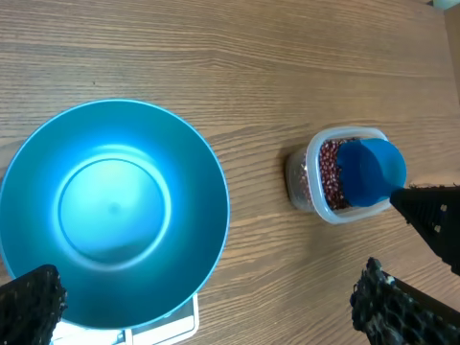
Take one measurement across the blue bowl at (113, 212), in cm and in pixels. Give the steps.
Physical size ≈ 16.5 cm
Opposite edges: (27, 140), (203, 284)
Apparent size = √((203 - 27)² + (284 - 140)²) = 227 px
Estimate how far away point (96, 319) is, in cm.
21.7
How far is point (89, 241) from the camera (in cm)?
27.9
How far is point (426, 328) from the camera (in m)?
0.07
